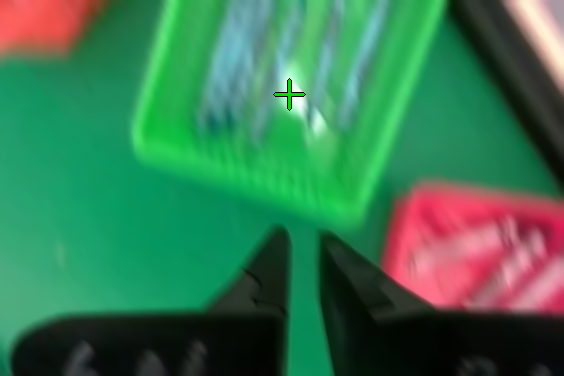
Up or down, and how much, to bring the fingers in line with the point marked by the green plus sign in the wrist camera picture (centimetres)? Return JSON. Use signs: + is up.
{"up_cm": 3.8}
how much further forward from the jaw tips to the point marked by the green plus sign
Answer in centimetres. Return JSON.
{"estimate_cm": 10.8}
